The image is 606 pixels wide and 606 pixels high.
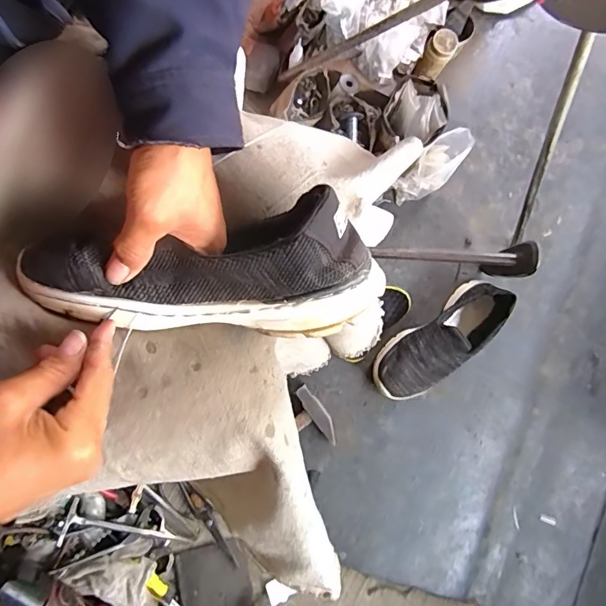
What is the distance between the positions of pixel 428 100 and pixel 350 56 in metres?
0.147

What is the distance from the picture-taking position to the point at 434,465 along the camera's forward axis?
2.514ft

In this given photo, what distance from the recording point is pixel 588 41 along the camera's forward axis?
0.490 metres

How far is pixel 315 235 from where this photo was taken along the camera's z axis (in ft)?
0.906

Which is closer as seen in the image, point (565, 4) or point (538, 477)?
point (565, 4)

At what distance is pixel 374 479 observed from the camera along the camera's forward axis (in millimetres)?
763

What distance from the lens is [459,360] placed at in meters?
0.740

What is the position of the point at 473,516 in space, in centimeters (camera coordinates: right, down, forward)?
(27.5, 34.8, 77.4)

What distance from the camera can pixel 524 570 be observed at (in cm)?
77.5

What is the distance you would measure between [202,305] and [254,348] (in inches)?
2.10

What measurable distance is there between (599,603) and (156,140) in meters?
0.947

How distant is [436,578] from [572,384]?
1.302ft

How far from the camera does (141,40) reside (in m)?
0.247

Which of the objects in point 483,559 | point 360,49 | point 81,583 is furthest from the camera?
point 483,559

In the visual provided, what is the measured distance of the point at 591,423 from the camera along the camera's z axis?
0.810 metres

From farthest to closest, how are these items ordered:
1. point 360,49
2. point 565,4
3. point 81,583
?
point 360,49 → point 81,583 → point 565,4

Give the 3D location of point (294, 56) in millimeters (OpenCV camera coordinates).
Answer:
(-15, -408, 707)

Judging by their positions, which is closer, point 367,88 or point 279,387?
point 279,387

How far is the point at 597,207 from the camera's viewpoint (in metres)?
0.833

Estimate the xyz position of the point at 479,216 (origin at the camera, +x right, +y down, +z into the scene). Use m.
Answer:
(0.308, -0.156, 0.803)

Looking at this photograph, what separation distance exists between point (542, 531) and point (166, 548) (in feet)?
2.011

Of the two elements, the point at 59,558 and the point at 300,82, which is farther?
the point at 300,82

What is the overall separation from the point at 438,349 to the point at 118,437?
1.721 ft
